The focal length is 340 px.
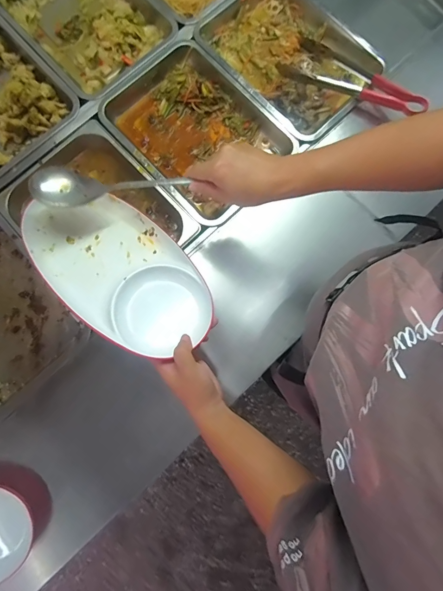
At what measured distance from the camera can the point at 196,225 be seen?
24.60 inches

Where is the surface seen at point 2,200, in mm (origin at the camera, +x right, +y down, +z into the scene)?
(-417, -180, 607)

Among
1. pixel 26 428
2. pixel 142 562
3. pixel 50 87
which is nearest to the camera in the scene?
pixel 26 428

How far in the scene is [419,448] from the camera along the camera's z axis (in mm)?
242

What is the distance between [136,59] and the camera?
2.270 feet

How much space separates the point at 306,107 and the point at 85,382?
71.6cm

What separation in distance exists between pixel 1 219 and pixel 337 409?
0.642 meters

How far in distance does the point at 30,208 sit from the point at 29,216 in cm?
1.4

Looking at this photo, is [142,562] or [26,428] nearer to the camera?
[26,428]

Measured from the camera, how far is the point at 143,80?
0.682 m

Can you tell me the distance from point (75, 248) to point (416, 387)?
18.47 inches

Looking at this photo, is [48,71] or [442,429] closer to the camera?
[442,429]

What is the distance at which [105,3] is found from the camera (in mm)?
691

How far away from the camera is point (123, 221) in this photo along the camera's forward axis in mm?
540

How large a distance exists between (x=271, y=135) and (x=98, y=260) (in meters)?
0.455

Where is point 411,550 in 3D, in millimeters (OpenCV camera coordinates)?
(114, 152, 221)

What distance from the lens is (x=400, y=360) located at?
0.298m

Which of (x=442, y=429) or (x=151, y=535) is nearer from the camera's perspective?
(x=442, y=429)

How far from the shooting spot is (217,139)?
69.5 centimetres

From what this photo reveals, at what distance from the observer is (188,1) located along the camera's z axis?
0.674 meters

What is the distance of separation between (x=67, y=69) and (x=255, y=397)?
1225mm

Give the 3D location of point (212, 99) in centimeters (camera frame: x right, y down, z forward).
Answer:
(-1.8, -40.9, 67.9)

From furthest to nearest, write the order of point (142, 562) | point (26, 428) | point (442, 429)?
point (142, 562) → point (26, 428) → point (442, 429)
